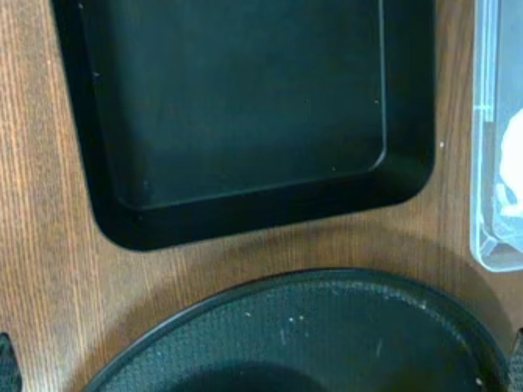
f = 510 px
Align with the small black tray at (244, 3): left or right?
left
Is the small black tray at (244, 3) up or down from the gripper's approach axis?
up
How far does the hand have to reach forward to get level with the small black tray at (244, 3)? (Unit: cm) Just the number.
22.3
